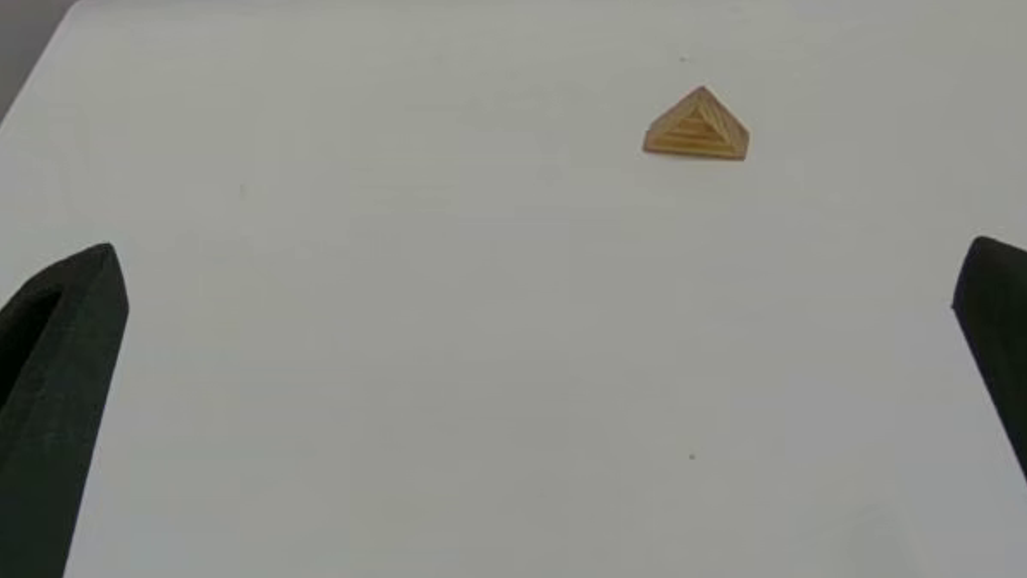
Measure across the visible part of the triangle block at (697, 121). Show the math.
Actual size: about 3.9 cm
Edge pixels: (659, 118), (743, 125)
Apparent size = sqrt((743 - 659)^2 + (125 - 118)^2) = 84 px
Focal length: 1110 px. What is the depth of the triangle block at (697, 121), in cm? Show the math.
Distance = focal length * actual size / apparent size = 1110 * 3.9 / 84 = 51.5 cm
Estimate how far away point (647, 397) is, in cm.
40.5
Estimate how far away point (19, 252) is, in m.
0.497
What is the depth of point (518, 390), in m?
0.412
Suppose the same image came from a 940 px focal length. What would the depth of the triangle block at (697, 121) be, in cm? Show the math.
Distance = focal length * actual size / apparent size = 940 * 3.9 / 84 = 43.6 cm
